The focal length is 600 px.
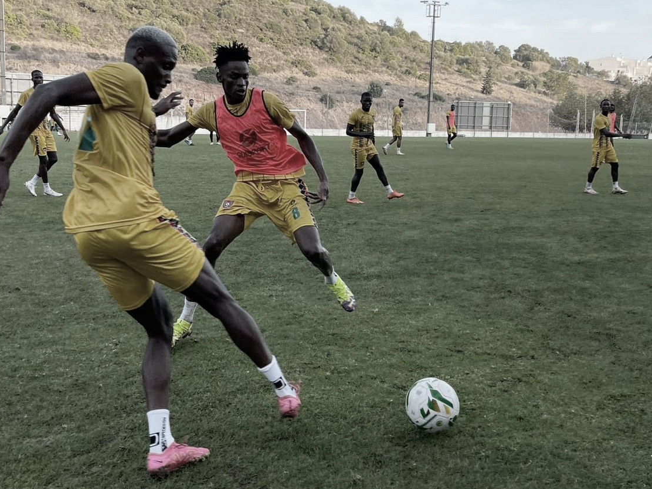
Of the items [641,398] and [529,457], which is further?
[641,398]

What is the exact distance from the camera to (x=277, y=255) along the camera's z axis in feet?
24.6

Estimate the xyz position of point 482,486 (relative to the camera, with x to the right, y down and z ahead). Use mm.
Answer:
(731, 1127, 2801)

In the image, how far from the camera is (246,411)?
140 inches

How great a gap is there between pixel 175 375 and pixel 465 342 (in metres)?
2.16

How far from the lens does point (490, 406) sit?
11.8 feet

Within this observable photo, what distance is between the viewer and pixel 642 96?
74.1m

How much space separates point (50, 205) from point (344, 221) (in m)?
5.35

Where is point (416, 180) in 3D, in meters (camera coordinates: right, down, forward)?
(2.39, -1.68, 15.90)

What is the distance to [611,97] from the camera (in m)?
78.5

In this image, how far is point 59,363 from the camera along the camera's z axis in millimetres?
4192

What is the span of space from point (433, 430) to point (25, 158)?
1921cm

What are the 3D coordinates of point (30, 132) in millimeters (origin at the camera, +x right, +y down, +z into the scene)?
(-1237, -467, 2539)

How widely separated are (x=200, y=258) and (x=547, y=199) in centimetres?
1084

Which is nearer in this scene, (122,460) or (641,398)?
(122,460)

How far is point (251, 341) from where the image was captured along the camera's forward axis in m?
3.24

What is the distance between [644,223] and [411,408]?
8054 mm

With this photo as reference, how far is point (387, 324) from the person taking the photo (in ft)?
16.5

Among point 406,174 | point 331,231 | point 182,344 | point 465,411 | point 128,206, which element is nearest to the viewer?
point 128,206

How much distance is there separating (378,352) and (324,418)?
106 cm

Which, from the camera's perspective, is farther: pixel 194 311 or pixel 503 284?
pixel 503 284

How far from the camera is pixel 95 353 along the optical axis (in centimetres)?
440

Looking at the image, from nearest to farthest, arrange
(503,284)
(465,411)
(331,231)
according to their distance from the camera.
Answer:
(465,411) → (503,284) → (331,231)
